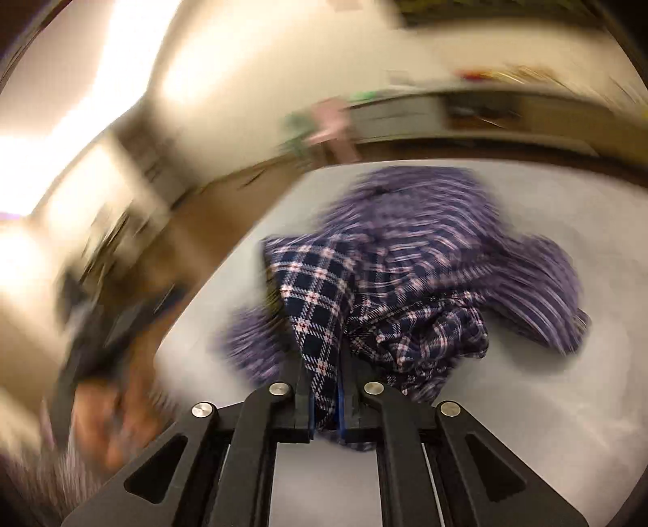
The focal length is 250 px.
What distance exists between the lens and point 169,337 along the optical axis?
515 mm

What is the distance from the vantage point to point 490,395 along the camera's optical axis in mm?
179

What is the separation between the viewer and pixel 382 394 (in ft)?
0.24

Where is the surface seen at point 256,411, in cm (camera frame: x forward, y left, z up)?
(6.5, 2.0, -4.2)

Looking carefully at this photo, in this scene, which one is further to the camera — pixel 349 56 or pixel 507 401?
pixel 349 56

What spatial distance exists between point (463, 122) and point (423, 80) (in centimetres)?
42.9

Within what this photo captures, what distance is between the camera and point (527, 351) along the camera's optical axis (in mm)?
181

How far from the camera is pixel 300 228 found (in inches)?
21.11

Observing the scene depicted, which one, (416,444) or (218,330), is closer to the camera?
(416,444)

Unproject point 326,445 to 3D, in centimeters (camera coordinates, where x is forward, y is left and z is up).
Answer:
(22.3, -0.3, -18.6)

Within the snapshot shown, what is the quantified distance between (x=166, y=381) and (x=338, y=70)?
2089 millimetres

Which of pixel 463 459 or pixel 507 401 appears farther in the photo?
pixel 507 401

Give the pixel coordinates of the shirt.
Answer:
[438, 260]

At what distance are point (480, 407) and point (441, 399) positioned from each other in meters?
0.04

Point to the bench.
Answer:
(547, 405)

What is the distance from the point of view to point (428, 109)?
1.15 metres

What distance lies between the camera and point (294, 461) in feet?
0.73

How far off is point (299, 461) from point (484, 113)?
1739 millimetres

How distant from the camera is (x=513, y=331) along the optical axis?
7.98 inches
